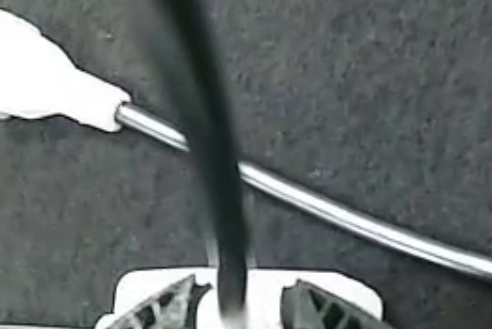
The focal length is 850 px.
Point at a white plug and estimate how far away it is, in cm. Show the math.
Location: (19, 74)
Endpoints: (17, 118), (50, 40)
Size in the image = √((50 - 17)² + (118 - 40)²) = 85 px
True size ≈ 2.0 cm
Distance from the camera = focal length × true size / size in the image = 850 × 2.0 / 85 = 20.0 cm
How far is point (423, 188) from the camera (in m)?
0.161
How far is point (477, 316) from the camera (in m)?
0.152
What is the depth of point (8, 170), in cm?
20.4
